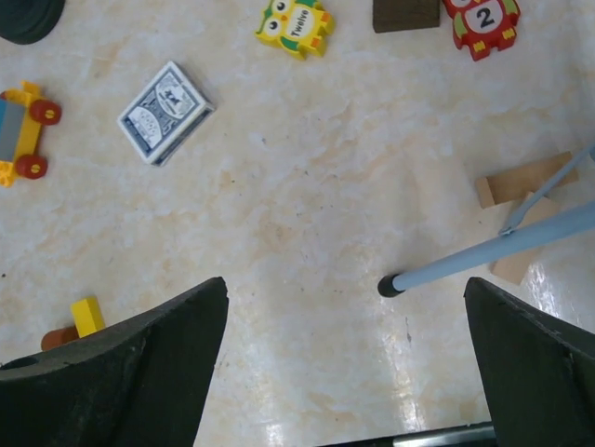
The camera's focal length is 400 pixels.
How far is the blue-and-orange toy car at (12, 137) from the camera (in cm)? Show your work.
True size ≈ 10.5 cm
Edge pixels: (12, 88), (12, 183)
Size in the image = 183 - 88 = 95 px
Distance = focal length · true size / size in the image = 400 · 10.5 / 95 = 44.2 cm
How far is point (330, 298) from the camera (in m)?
0.384
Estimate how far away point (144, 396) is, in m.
0.088
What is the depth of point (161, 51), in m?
0.431
